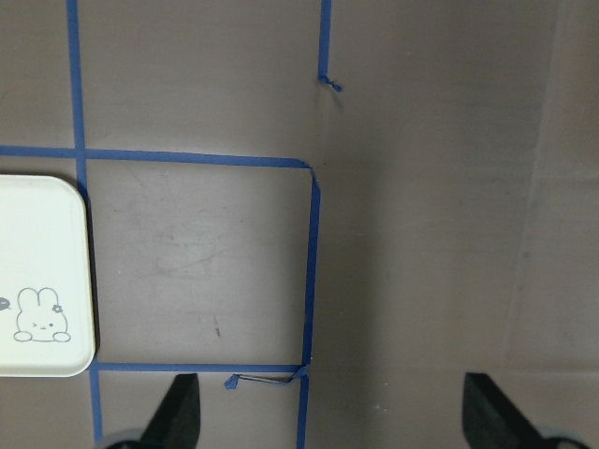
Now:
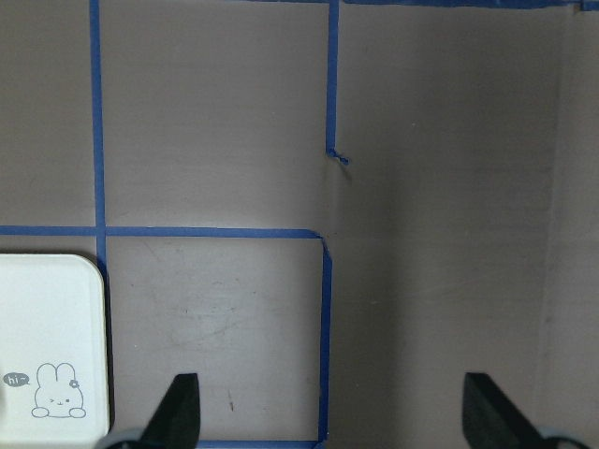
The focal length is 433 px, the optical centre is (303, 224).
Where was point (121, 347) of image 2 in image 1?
[105, 273]
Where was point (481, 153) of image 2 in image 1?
[475, 86]
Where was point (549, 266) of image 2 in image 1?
[531, 202]
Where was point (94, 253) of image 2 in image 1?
[74, 176]
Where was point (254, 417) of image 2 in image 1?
[239, 342]
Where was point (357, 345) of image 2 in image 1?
[341, 275]
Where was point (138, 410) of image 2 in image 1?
[123, 335]
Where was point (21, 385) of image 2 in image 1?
[2, 310]
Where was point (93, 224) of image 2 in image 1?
[71, 146]
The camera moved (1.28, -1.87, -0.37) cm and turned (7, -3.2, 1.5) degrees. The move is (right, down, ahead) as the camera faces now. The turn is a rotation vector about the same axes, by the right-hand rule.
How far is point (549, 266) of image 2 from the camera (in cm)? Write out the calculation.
In image 1: (531, 202)
Lens distortion: small
Corrected for the turn = (531, 202) rotated by (-7, 3.2, -1.5) degrees = (563, 249)
Parallax in y = 249 - 266 = -17 px
Pixels from centre = 249 - 224 = 25 px
Depth = (focal length · move down - pixels from centre · move ahead) / parallax = (433 · (-1.87) - 25 · (-0.37)) / (-17) = (-809.71 - (-9.25)) / (-17) = -800.46 / (-17) = 47.1 cm
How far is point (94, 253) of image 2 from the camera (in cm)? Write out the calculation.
In image 1: (74, 176)
Lens distortion: small
Corrected for the turn = (74, 176) rotated by (-7, 3.2, -1.5) degrees = (105, 235)
Parallax in y = 235 - 253 = -18 px
Pixels from centre = 235 - 224 = 11 px
Depth = (focal length · move down - pixels from centre · move ahead) / parallax = (433 · (-1.87) - 11 · (-0.37)) / (-18) = (-809.71 - (-4.07)) / (-18) = -805.64 / (-18) = 44.8 cm
